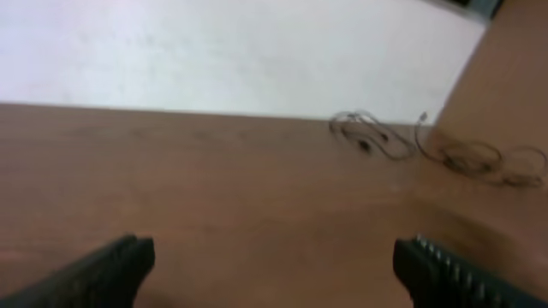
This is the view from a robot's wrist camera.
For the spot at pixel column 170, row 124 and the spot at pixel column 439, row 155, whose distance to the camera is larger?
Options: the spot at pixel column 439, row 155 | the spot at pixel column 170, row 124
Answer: the spot at pixel column 439, row 155
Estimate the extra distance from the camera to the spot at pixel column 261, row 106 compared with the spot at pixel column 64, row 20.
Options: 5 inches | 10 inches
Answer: 10 inches
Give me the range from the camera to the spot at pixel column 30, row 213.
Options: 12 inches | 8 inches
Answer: 12 inches
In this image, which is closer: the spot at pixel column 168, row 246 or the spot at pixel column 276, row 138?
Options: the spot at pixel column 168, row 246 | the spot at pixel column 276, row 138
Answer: the spot at pixel column 168, row 246
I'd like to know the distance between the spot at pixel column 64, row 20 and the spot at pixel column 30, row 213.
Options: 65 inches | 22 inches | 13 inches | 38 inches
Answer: 13 inches
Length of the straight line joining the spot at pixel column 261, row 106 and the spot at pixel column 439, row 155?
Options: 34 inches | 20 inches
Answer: 20 inches
